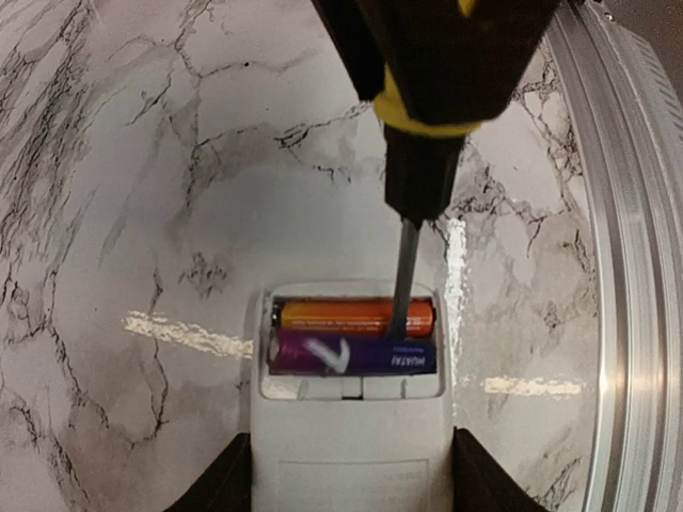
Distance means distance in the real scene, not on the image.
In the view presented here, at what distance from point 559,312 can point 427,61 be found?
4.43 inches

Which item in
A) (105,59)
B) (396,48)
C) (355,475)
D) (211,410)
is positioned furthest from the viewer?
(105,59)

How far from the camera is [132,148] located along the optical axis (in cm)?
12.6

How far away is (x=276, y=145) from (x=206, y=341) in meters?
0.075

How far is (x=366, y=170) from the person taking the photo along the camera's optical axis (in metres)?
0.128

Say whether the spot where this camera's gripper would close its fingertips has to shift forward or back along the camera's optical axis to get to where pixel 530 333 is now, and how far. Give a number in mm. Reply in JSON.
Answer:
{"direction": "forward", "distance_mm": 21}

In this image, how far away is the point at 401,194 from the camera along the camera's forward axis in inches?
2.53

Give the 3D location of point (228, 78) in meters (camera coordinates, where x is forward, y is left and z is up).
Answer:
(0.139, 0.053, 0.082)

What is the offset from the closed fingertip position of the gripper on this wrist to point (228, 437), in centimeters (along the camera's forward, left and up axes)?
(0.4, 3.7, 0.0)

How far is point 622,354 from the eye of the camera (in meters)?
0.113

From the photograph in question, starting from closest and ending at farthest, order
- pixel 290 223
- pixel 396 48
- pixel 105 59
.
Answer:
pixel 396 48
pixel 290 223
pixel 105 59

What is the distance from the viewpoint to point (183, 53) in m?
0.144

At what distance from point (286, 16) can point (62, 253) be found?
15.4 centimetres

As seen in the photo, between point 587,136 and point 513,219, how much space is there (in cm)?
7.7

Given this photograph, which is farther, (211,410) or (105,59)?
(105,59)

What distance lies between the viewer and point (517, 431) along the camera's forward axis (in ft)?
0.338

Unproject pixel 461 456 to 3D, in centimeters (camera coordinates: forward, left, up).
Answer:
(7.7, -2.8, -4.7)

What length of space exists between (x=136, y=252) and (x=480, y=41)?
121 mm

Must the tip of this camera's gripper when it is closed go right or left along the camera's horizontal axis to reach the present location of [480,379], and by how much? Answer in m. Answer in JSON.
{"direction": "right", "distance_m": 0.042}

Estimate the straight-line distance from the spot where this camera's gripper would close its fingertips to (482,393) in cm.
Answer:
4.6

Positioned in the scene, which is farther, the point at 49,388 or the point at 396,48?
the point at 49,388

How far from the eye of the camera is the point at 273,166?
126mm

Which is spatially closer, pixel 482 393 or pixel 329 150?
pixel 482 393

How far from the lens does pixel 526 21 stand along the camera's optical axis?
0.036 m

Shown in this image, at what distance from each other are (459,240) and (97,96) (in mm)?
177

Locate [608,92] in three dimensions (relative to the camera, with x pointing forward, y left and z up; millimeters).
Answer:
(161, -157, 103)

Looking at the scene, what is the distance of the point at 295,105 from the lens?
0.447 ft
